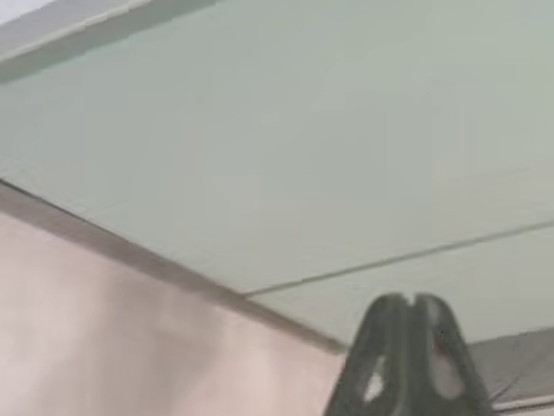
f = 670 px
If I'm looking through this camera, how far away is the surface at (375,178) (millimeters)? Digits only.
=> 562
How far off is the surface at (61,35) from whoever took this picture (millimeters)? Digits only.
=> 429
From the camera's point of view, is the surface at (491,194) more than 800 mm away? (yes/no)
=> no
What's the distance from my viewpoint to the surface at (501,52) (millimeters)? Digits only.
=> 396
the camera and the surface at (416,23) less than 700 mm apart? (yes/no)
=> yes
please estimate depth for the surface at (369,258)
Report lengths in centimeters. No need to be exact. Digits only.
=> 74
